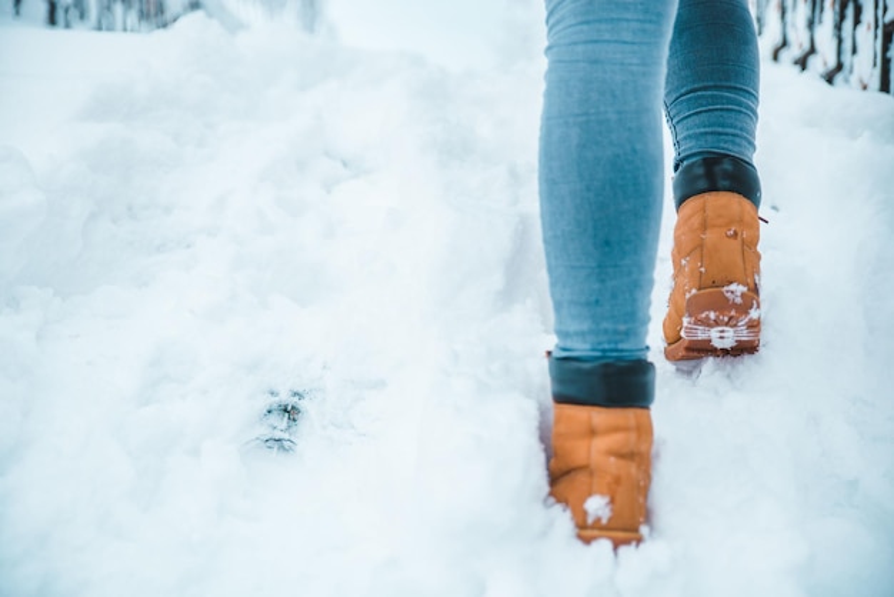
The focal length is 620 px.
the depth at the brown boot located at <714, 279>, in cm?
59.9 centimetres.

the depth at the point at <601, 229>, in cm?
45.8 centimetres.

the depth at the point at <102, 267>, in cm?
75.8 centimetres.

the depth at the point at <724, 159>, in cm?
61.1 centimetres.

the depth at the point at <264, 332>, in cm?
67.1 centimetres.

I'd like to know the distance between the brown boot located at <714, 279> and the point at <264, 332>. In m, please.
0.463 metres.

